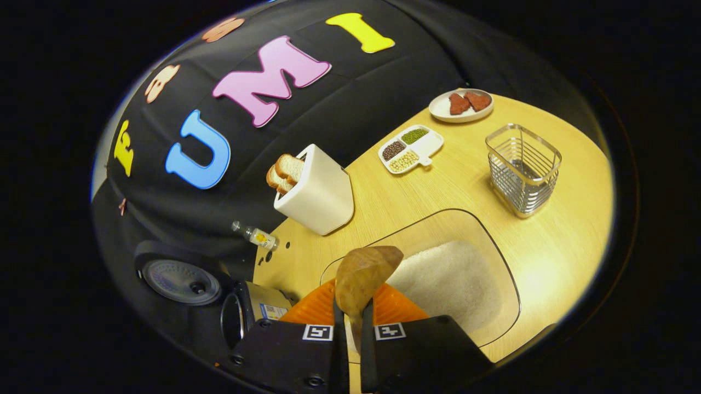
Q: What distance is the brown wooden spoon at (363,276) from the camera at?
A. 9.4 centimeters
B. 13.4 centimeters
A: A
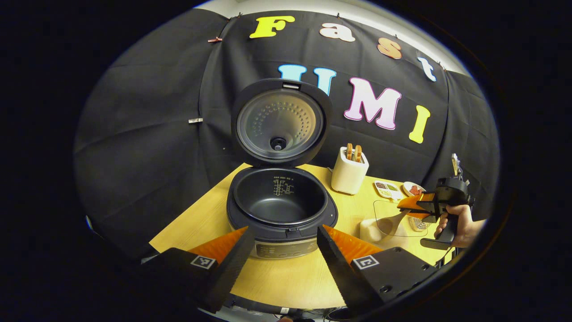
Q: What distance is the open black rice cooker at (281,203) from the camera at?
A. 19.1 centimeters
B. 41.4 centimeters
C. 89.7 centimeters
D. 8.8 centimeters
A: B
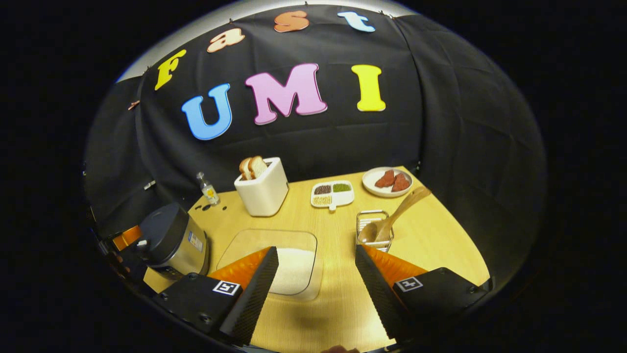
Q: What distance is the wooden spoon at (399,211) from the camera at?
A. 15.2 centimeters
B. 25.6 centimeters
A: B
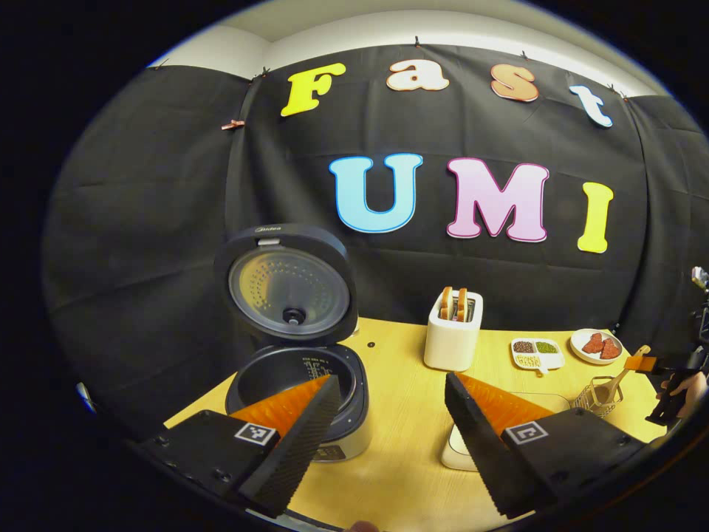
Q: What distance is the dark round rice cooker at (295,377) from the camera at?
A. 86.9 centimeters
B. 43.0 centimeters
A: B
